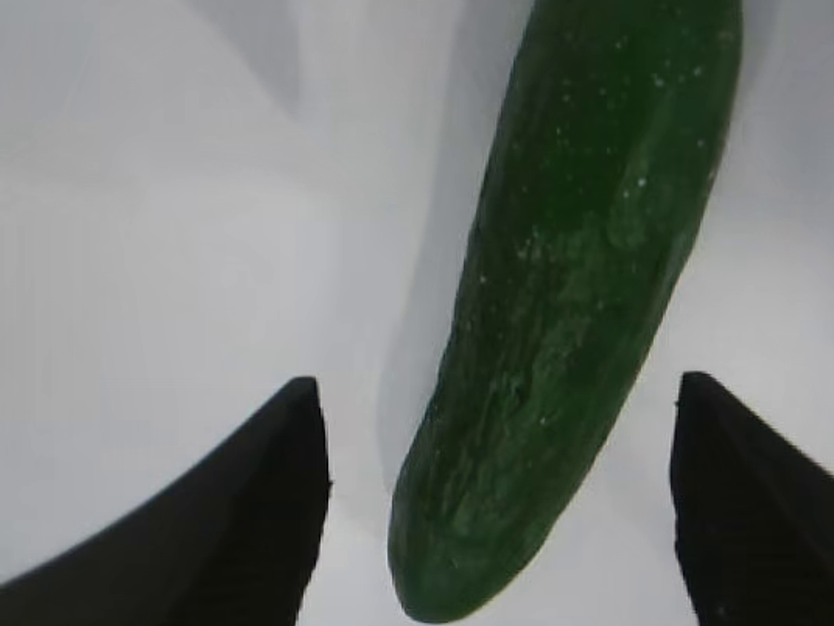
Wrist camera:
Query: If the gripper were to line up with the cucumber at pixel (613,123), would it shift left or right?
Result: Right
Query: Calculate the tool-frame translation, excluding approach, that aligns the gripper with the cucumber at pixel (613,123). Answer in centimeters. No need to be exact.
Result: Right 2 cm; up 4 cm
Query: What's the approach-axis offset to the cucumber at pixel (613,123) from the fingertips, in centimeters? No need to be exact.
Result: Roughly 2 cm
